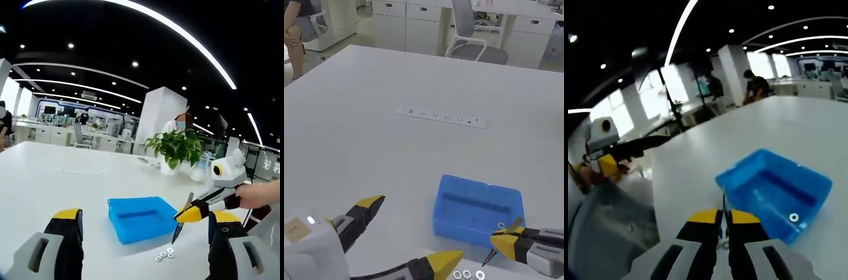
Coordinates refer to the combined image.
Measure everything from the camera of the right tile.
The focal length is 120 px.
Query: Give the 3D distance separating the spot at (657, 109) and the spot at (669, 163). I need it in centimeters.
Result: 401.0cm
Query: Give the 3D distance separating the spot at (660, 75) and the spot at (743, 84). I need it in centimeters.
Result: 352.0cm
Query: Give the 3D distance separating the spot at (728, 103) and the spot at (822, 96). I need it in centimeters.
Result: 350.5cm
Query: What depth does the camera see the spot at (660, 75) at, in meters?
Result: 0.845m
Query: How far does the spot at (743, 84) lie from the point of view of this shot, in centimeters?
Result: 370.3cm
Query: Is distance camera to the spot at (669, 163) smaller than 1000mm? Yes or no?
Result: yes
